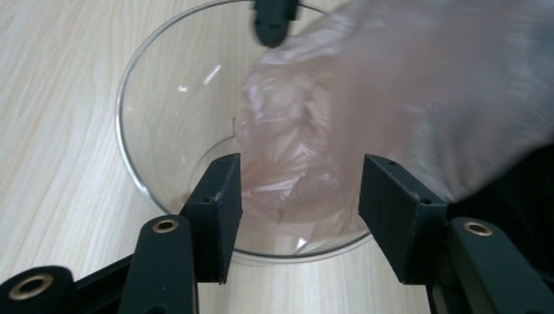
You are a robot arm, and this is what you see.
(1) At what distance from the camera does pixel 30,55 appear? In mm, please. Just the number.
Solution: 333
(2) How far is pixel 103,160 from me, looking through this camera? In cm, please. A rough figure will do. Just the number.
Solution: 29
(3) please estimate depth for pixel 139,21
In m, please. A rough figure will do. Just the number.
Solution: 0.38
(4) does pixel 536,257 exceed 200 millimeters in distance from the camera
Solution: yes
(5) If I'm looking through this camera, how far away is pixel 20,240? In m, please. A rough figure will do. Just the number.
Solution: 0.25
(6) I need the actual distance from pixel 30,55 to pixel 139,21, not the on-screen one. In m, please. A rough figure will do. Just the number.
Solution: 0.13
